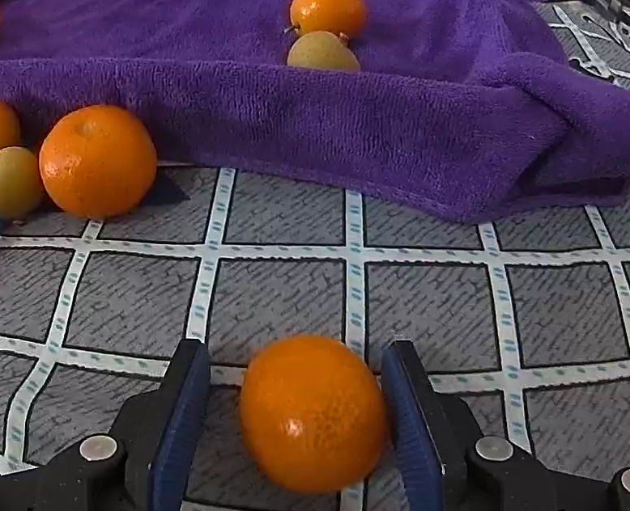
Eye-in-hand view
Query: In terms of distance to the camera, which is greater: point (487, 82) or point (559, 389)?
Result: point (487, 82)
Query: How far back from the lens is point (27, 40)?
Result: ~22.2 cm
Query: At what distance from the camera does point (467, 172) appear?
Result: ~14.5 cm
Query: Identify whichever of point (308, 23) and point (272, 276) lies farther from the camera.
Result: point (308, 23)
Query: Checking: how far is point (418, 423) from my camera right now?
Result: ~8.9 cm
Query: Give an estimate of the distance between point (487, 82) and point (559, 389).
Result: ~9.3 cm
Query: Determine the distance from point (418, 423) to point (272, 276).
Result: ~6.6 cm
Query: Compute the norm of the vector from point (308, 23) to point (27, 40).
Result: ~15.8 cm
